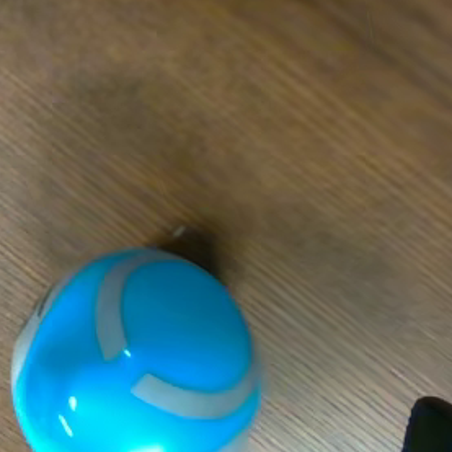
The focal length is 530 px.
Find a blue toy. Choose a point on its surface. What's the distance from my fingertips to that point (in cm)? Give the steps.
Where the fingertips would meet: pixel (154, 429), depth: about 9.5 cm
Blue toy: pixel (136, 397), depth: about 10.3 cm
Forward = object depth - fingertip depth = 10.3 - 9.5 = 0.8 cm
Right of the fingertips: about -0.4 cm
Down from the fingertips: about -0.4 cm
Total distance = sqrt(forward^2 + right^2 + down^2) = sqrt(0.8^2 + (-0.4)^2 + (-0.4)^2) = 1.0 cm
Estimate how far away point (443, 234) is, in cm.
14.3
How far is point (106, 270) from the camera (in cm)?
11.8
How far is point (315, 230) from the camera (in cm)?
14.8
